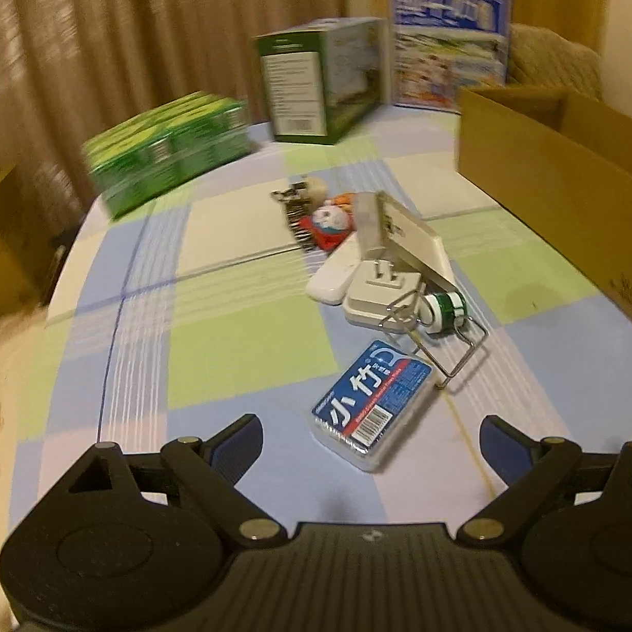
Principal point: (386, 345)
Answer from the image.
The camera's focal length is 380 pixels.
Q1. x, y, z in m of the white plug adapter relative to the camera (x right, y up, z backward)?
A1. [0.005, 0.028, -0.317]

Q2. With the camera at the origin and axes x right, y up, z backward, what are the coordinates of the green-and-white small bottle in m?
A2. [0.058, 0.014, -0.301]

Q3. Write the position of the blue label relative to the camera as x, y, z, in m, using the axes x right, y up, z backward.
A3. [0.001, -0.051, -0.242]

